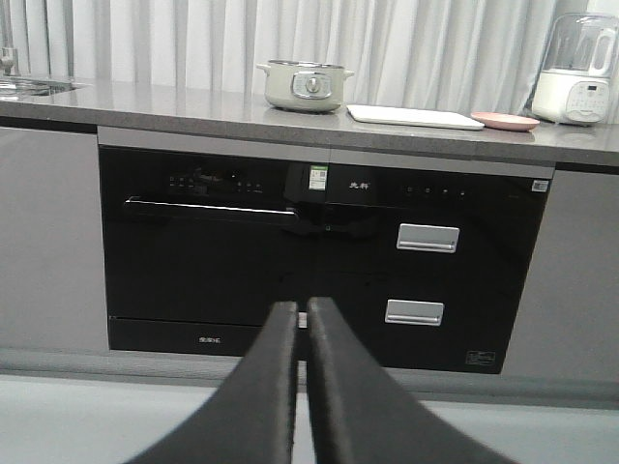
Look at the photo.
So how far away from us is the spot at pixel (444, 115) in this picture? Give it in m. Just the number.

1.56

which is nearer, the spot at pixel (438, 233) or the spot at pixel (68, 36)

spot at pixel (438, 233)

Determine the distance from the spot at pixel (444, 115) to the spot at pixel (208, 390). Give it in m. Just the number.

1.14

